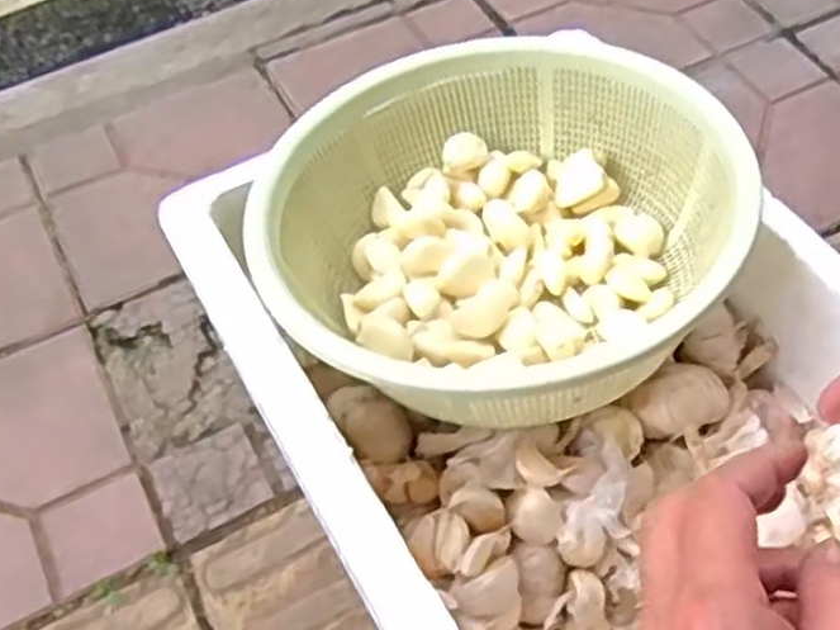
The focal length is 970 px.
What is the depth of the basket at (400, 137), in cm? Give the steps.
Edge pixels: (244, 229), (759, 229)
Real span ≈ 28.1 cm
Span in the image = 759 − 244 = 515 px
Depth = focal length × real span / span in the image = 970 × 28.1 / 515 = 52.9 cm
